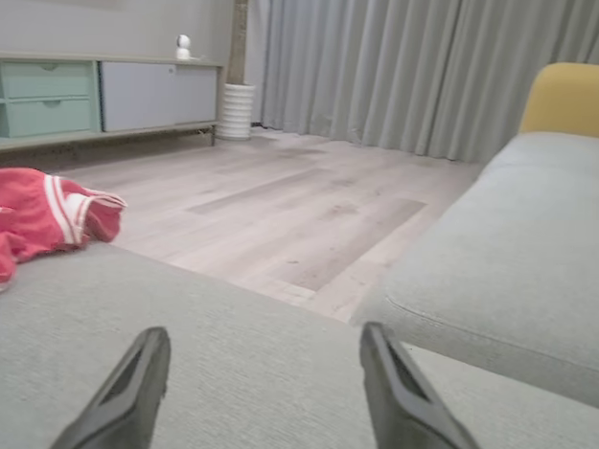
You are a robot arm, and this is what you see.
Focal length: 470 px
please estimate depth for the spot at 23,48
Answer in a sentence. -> The spot at 23,48 lies at roughly 2.26 m from the camera.
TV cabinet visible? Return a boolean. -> True
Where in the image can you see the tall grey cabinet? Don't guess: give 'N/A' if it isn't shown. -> N/A
